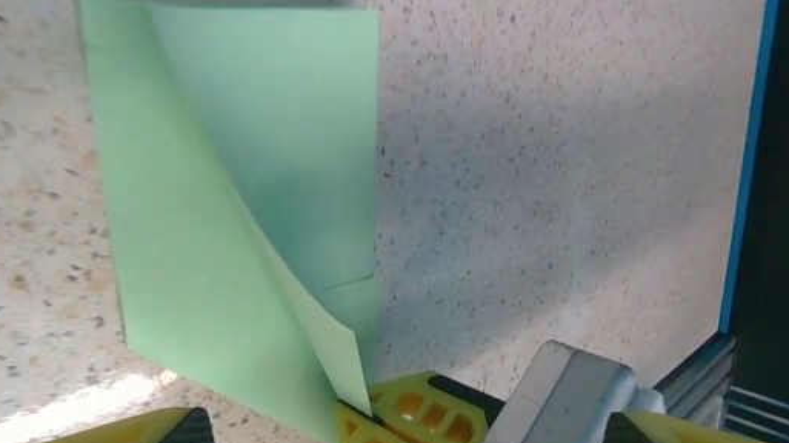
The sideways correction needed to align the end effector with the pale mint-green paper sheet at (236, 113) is 6 centimetres left.
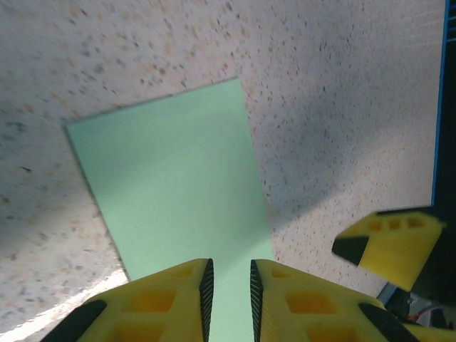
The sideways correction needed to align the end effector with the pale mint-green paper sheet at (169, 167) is 3 centimetres left.
